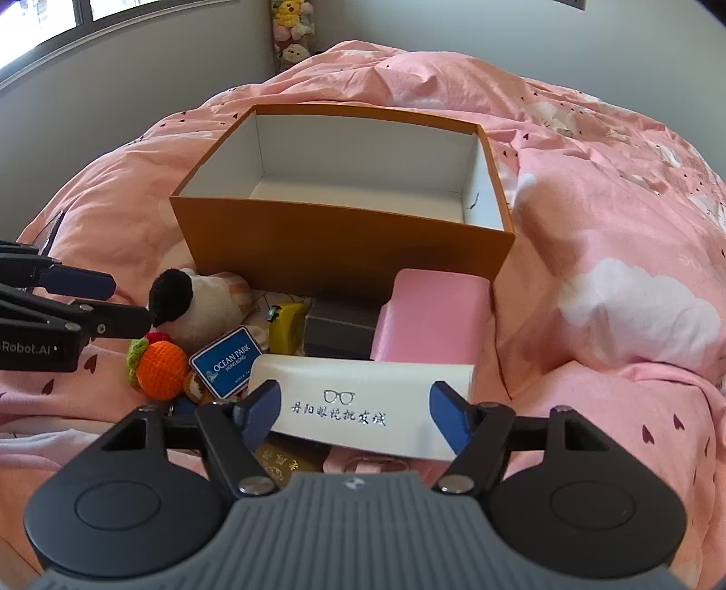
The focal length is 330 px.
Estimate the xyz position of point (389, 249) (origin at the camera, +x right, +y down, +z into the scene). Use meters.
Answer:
(0.027, -0.045, 0.274)

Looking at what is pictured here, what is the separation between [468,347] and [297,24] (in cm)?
223.6

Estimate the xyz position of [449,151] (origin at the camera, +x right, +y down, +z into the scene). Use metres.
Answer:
(0.121, -0.200, 0.401)

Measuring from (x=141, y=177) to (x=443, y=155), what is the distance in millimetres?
381

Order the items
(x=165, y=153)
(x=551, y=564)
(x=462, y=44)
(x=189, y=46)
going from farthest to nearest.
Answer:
1. (x=462, y=44)
2. (x=189, y=46)
3. (x=165, y=153)
4. (x=551, y=564)

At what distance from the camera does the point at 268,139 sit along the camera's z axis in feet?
1.376

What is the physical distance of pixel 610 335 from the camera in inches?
8.98

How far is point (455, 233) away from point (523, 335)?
113 mm

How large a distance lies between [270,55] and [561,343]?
233.4cm

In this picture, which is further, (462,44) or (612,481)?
(462,44)

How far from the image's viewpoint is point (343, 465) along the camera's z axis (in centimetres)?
20.2

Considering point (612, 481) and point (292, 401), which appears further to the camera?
point (292, 401)

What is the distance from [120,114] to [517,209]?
5.089ft

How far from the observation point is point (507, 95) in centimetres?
58.9

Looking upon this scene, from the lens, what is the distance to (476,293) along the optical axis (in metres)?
0.234

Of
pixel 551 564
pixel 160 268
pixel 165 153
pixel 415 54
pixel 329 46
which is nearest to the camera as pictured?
pixel 551 564

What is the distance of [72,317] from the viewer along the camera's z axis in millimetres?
109

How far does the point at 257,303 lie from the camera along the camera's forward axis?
0.336 m

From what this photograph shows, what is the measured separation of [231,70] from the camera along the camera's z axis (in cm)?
150.1

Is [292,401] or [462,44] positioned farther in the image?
[462,44]

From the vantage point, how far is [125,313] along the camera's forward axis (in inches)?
5.75

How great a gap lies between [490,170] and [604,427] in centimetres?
26.1

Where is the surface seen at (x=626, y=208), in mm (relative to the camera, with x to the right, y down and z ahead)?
(322, -115, 299)
